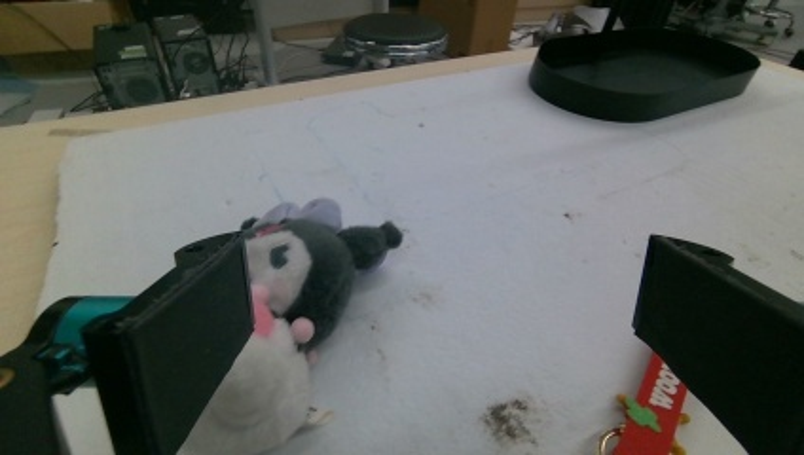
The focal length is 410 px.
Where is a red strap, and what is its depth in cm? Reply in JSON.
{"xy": [655, 410], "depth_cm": 16.8}
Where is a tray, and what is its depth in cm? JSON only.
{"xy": [638, 74], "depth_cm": 50.0}
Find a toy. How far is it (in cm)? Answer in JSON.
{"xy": [308, 254], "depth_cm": 16.9}
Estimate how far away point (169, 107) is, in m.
0.382
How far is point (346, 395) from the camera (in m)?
0.180
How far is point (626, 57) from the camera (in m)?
0.544
